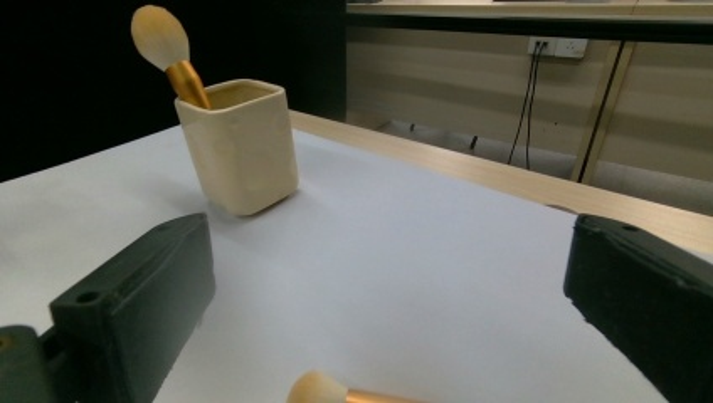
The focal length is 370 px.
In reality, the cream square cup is 10 cm wide.
